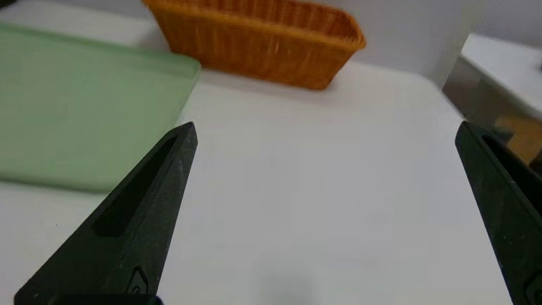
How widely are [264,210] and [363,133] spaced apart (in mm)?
193

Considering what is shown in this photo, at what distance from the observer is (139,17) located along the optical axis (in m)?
0.609

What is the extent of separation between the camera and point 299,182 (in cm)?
32.0

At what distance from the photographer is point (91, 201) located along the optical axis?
0.262m

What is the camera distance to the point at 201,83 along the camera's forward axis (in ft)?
1.464

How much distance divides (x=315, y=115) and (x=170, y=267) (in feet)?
0.874

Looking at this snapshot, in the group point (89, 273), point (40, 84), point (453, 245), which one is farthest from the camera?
point (40, 84)

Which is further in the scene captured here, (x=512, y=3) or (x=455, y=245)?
(x=512, y=3)

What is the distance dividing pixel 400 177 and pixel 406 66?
1.209 feet

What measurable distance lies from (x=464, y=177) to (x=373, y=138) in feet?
0.371

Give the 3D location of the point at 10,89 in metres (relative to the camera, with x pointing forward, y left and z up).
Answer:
(0.353, 0.255, 0.062)

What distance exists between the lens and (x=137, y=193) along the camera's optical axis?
91mm

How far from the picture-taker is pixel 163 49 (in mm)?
519

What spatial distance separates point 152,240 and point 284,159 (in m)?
0.262

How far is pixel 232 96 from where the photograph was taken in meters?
0.432

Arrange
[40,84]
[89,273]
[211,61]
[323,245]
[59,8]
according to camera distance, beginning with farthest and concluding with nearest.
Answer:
[59,8], [211,61], [40,84], [323,245], [89,273]

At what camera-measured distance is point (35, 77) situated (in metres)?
0.378

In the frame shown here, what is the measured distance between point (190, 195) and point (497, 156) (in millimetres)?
233

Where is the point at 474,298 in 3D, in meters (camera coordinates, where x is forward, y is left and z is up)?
(0.247, -0.154, -0.110)

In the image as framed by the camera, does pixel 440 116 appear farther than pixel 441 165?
Yes

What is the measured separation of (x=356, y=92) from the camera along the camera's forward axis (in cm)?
52.1

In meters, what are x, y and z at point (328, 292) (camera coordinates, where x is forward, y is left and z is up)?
(0.233, -0.040, -0.096)

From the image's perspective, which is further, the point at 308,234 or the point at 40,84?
the point at 40,84
